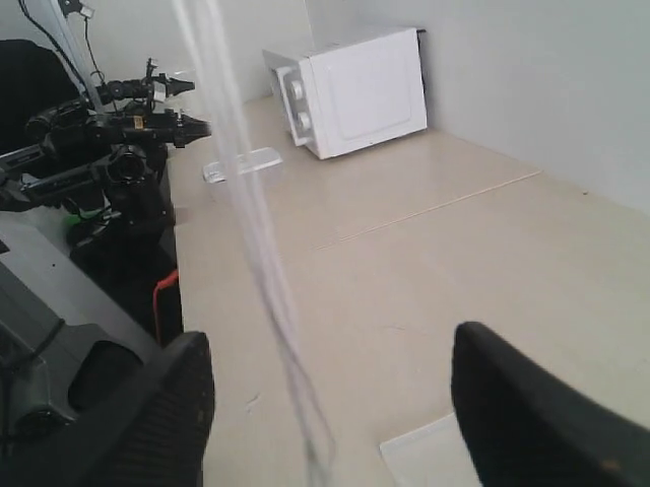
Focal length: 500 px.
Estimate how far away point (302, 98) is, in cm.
116.7
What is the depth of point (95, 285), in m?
1.243
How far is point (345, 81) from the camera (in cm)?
114.5
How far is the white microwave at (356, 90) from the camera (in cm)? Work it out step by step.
Real size ≈ 34.6 cm
Edge pixels: (281, 106), (421, 77)
Apparent size = √((421 - 281)² + (106 - 77)²) = 143 px
Depth = focal length · real size / apparent size = 500 · 34.6 / 143 = 121.0 cm
